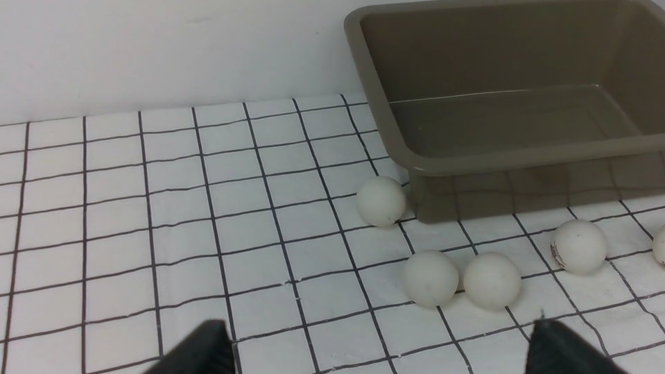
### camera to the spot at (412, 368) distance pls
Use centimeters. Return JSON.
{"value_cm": 40.9}

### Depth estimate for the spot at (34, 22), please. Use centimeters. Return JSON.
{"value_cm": 54.3}

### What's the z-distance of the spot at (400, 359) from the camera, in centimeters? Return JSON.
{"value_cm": 41.4}

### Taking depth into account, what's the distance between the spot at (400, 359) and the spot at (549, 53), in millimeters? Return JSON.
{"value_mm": 372}

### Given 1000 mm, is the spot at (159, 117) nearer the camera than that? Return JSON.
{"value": true}

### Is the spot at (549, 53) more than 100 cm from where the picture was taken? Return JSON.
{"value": false}

